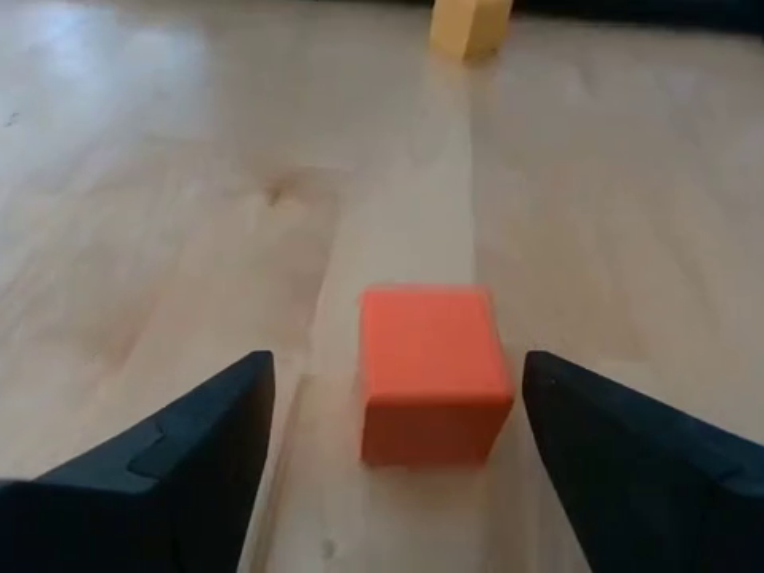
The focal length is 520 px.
Q1. Depth of the red-orange cube at (432, 376) from the viewer?
A1. about 4 inches

